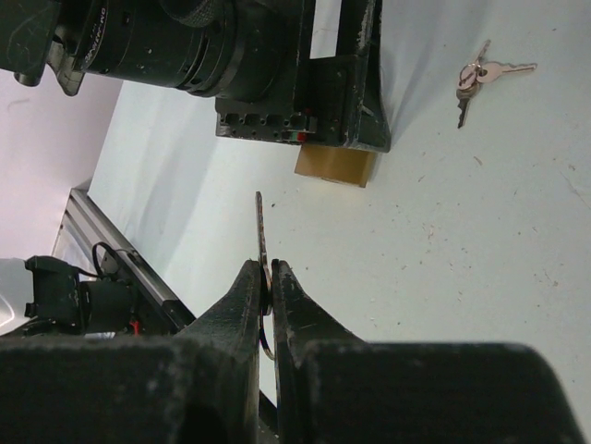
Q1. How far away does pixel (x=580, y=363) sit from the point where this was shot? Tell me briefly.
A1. Pixel (x=580, y=363) sits about 21.3 centimeters away.

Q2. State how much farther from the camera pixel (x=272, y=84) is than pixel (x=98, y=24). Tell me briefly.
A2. The gap is 7.3 centimeters.

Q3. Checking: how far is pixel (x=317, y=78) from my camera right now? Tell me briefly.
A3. 23.4 centimeters from the camera.

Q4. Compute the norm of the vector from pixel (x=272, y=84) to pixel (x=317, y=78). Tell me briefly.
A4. Looks like 2.6 centimeters.

